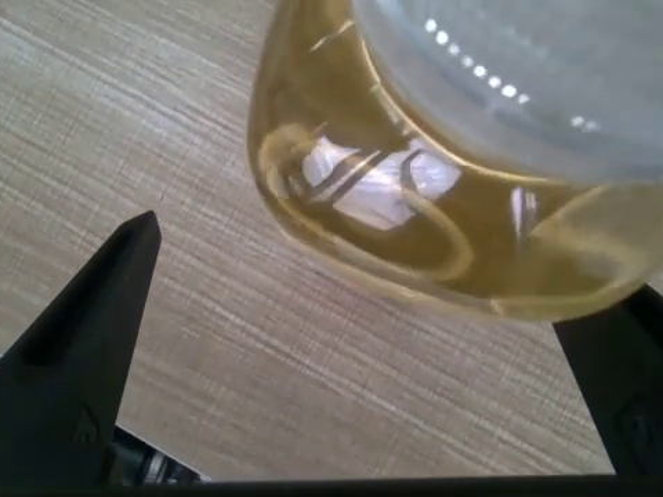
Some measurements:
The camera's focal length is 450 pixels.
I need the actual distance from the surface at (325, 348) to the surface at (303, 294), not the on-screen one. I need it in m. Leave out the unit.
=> 0.024
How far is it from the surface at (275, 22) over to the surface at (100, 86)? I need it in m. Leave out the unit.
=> 0.085
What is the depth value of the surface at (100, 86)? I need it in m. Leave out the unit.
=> 0.196
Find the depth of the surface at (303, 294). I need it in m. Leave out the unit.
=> 0.192
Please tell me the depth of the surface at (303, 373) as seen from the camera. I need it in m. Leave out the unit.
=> 0.190
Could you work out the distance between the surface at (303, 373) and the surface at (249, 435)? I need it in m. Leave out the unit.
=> 0.034
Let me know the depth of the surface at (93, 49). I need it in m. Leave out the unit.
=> 0.198
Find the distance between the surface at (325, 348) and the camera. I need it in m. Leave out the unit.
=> 0.191
